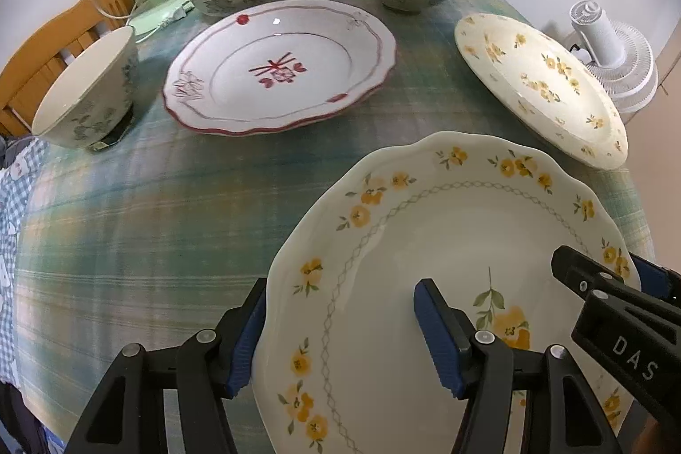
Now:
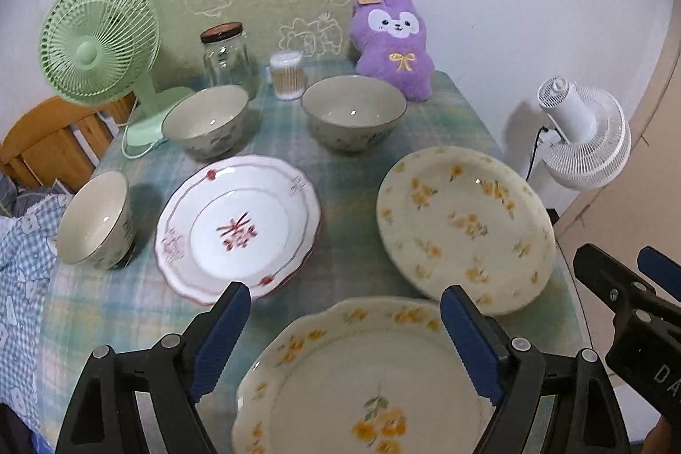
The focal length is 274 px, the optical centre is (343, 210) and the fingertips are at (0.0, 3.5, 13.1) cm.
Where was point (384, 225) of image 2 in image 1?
[472, 59]
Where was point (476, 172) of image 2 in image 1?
[538, 45]
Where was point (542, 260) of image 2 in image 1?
[618, 133]
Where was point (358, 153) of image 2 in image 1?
[413, 13]
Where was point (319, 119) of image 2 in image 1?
out of view
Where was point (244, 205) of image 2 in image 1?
[286, 46]
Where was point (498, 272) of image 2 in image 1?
[582, 135]
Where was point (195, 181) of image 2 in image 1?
[220, 27]
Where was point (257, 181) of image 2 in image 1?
[302, 23]
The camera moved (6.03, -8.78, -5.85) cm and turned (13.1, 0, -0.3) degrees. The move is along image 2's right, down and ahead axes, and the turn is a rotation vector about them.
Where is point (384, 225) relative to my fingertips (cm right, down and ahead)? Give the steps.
In image 1: (472, 59)
Lens distortion: too large to triangulate
Depth: about 24.9 cm
Right of the camera = (x - centre x) * depth / focal length = (384 - 343) * 24.9 / 274 = 3.7 cm
Down from the camera = (y - centre y) * depth / focal length = (225 - 210) * 24.9 / 274 = 1.4 cm
Offset = (right, down, depth) - fingertips = (3.7, 1.4, 24.9) - (0.0, 3.5, 13.1) = (3.7, -2.1, 11.8) cm
Between the fingers? no
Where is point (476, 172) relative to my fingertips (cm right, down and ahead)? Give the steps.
In image 1: (538, 45)
Lens distortion: too large to triangulate
Depth: about 30.5 cm
Right of the camera: about 16.2 cm
Down from the camera: about -4.7 cm
Offset = (right, down, depth) - fingertips = (16.2, -4.7, 30.5) - (0.0, 3.5, 13.1) = (16.2, -8.2, 17.4) cm
Between the fingers? no
